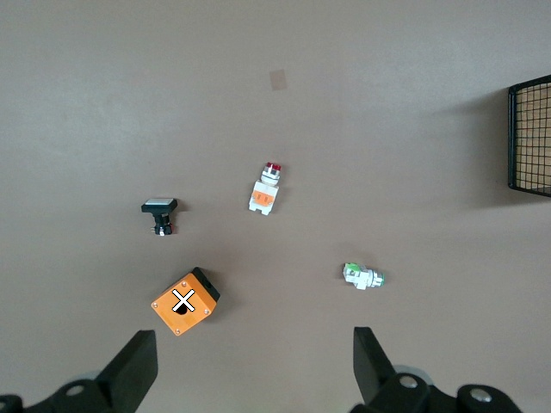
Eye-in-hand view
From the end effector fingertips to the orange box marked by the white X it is 409 millimetres.
